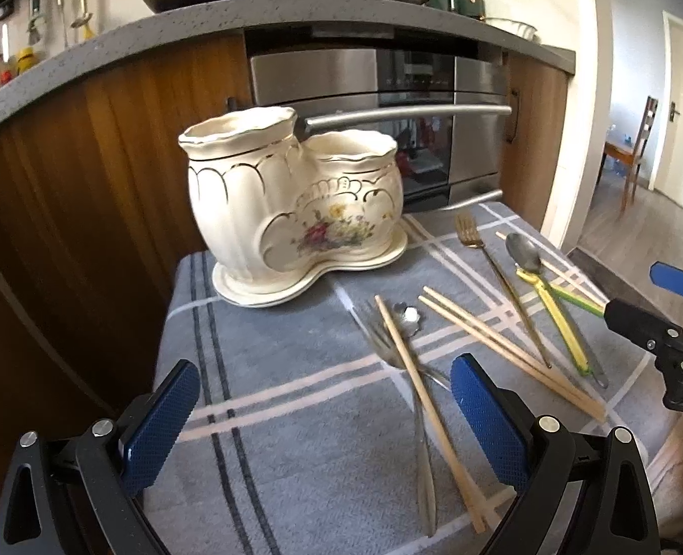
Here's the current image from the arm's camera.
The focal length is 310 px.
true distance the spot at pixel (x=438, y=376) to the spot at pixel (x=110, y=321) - 0.488 meters
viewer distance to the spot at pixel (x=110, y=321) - 0.402 meters
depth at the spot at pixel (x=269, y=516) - 0.132 meters
